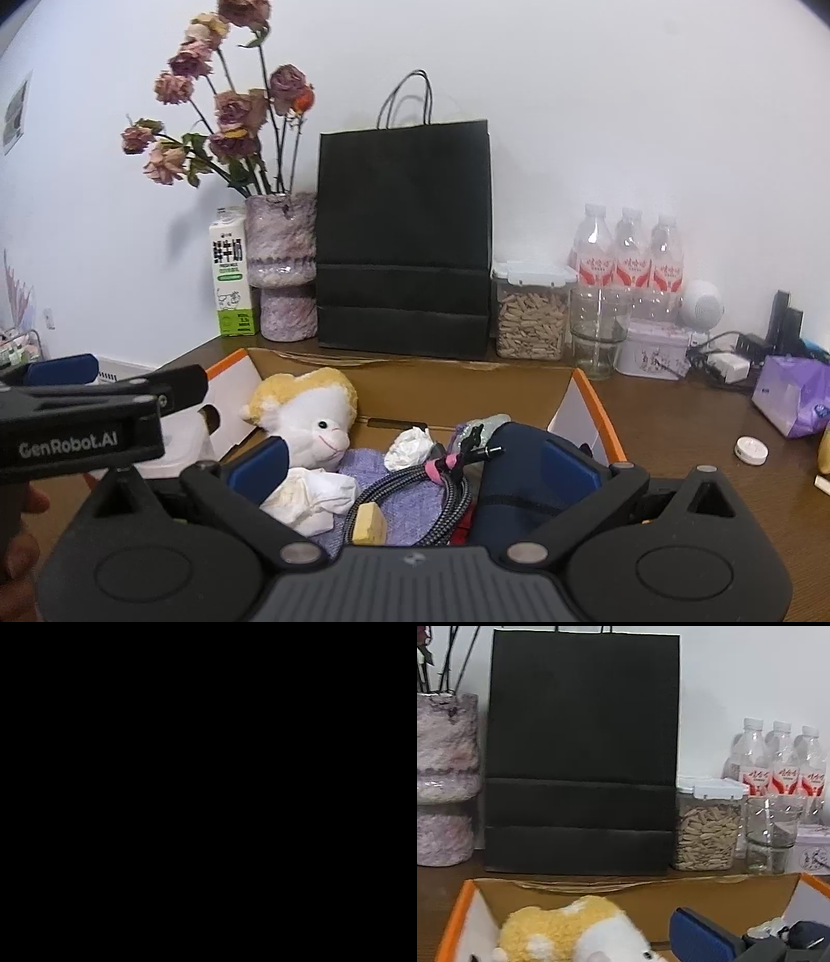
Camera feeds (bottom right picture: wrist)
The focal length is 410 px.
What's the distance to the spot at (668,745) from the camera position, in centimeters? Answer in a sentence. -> From the lens, the spot at (668,745) is about 54.0 centimeters away.
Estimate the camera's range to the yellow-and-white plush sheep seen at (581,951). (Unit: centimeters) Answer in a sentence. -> The estimated depth of the yellow-and-white plush sheep seen at (581,951) from the camera is 26.1 centimeters.
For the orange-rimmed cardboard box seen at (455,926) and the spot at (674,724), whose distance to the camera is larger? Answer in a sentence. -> Of the orange-rimmed cardboard box seen at (455,926) and the spot at (674,724), the camera is farther from the spot at (674,724).
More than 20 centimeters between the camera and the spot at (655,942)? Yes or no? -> Yes.
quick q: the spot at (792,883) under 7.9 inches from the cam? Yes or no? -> No.
